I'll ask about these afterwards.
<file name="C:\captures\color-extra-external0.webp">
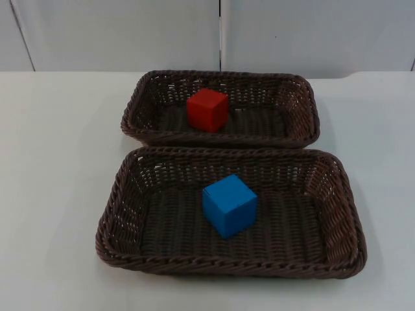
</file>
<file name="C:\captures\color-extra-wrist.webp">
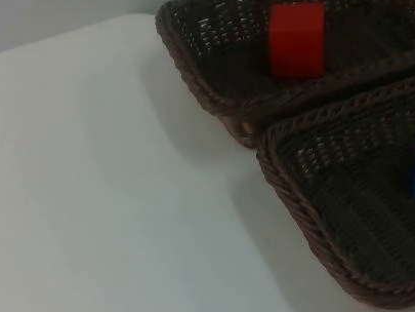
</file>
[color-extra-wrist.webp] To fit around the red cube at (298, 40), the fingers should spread 0.050 m.
